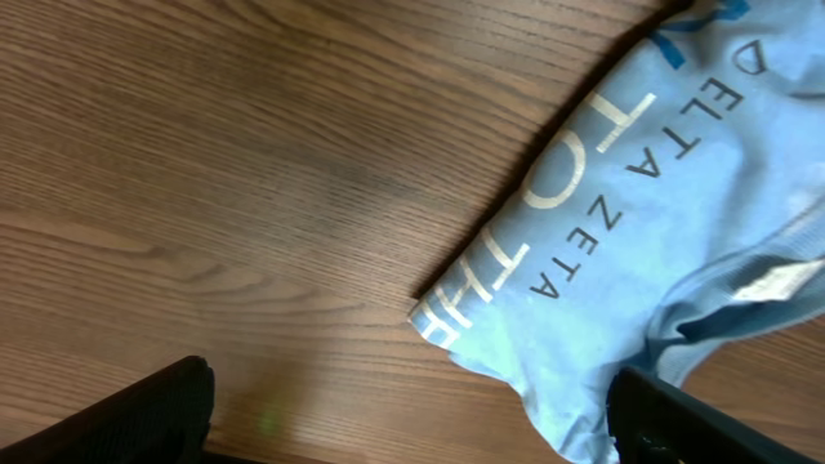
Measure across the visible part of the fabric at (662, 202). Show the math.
Actual size ≈ 14.4 cm
Endpoints: (567, 121), (800, 320)
Apparent size = √((800 − 567)² + (320 − 121)²) = 306 px
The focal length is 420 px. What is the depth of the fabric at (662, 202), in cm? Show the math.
Depth = focal length × actual size / apparent size = 420 × 14.4 / 306 = 19.8 cm
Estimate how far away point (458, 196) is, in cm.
24.1
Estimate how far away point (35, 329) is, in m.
0.293
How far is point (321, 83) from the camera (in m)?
0.210
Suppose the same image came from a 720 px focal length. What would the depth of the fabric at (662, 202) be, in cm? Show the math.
Depth = focal length × actual size / apparent size = 720 × 14.4 / 306 = 33.9 cm
